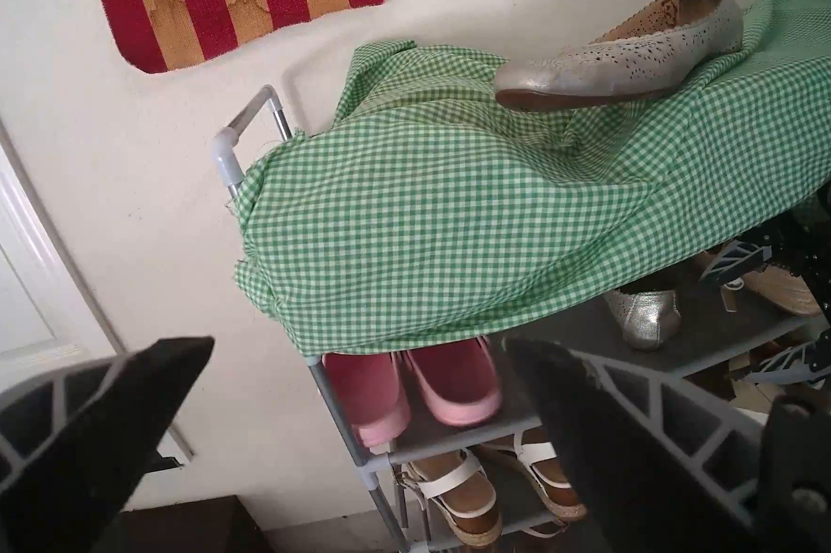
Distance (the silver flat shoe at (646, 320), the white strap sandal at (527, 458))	20.2 centimeters.
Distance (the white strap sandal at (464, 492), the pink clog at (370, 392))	15.7 centimeters.
